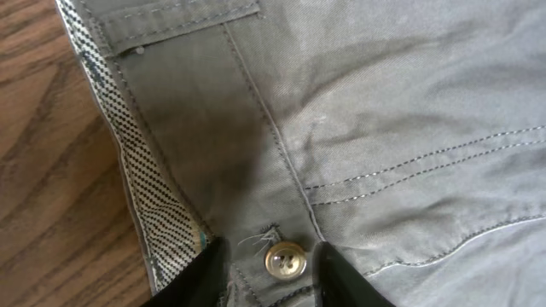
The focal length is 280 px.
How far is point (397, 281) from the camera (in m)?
0.128
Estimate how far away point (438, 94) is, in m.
0.114
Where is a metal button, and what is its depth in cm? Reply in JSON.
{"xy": [285, 256], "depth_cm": 11.2}
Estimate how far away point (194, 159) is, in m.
0.099
